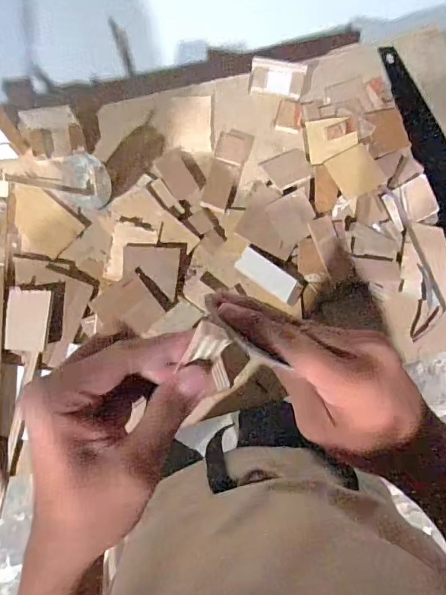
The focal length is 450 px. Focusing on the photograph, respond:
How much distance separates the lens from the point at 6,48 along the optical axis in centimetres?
106.2

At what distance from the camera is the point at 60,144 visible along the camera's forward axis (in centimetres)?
70.3

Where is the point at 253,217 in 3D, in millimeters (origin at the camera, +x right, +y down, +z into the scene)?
(47, -125, 698)

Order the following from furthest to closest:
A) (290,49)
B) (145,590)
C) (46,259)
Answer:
(290,49) → (46,259) → (145,590)

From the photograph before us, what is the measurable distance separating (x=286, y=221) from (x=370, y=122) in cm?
21.5

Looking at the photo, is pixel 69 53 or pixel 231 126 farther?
pixel 69 53

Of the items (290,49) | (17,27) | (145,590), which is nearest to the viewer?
(145,590)

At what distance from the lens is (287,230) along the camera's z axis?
69.0cm

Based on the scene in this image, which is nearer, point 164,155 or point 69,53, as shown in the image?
point 164,155

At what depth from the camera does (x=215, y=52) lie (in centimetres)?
113.8

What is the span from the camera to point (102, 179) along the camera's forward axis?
2.048 feet

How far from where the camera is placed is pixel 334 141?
0.70 metres

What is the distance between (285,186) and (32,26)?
0.80 meters

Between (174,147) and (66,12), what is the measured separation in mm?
611

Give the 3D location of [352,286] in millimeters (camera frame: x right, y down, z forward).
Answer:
(200, -17, 688)

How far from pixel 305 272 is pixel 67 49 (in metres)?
0.86

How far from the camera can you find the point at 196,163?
70.5 centimetres

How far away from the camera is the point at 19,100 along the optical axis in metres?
1.13

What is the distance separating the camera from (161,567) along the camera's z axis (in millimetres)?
319

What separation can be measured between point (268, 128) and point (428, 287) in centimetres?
36.1

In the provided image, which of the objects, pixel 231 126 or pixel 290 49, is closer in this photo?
pixel 231 126

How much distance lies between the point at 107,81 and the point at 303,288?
82.3cm

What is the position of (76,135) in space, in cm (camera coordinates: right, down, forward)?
(-22.5, -24.9, 68.7)
